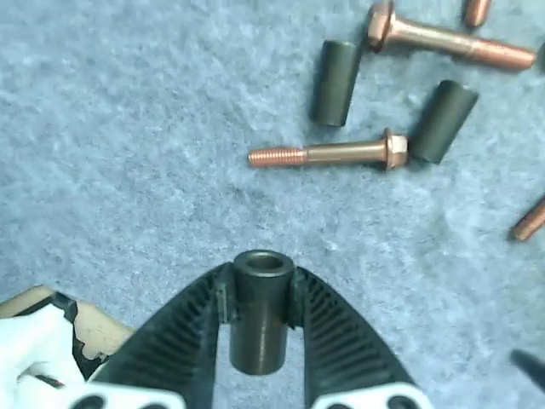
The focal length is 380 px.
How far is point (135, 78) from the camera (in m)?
0.187
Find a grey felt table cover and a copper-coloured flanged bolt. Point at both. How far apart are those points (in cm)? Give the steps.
Grey felt table cover: pixel (111, 128), depth ≈ 19.5 cm
Copper-coloured flanged bolt: pixel (327, 153), depth ≈ 18.3 cm
Gap across the image ≈ 10.9 cm
Depth gap = 19.5 - 18.3 = 1.2 cm
Total distance = √(gap across the image² + depth gap²) = √(10.9² + 1.2²) = 11.0 cm
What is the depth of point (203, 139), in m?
0.194
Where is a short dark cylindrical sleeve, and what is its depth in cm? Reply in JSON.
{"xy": [260, 332], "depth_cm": 11.7}
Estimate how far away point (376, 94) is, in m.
0.181
